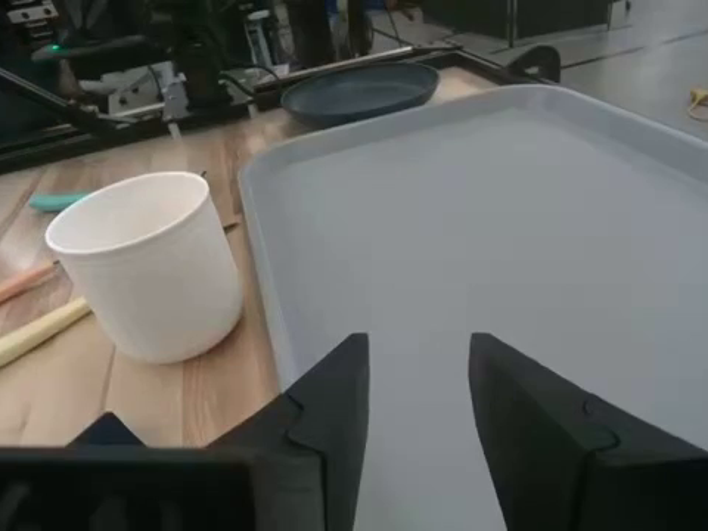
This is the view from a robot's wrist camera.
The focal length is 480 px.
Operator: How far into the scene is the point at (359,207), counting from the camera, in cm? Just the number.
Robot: 40.9
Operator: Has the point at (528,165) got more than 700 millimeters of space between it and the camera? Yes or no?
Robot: no
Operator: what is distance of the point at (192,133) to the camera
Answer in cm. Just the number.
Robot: 64.3
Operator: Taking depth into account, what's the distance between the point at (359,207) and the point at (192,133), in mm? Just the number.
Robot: 343
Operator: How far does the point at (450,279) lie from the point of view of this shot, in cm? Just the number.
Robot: 31.3
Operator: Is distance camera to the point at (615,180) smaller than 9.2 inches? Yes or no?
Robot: no
